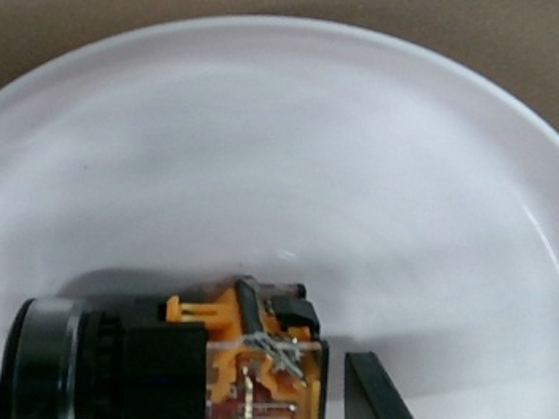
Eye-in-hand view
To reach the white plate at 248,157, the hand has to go right.
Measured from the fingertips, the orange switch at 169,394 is 3.9 centimeters away.
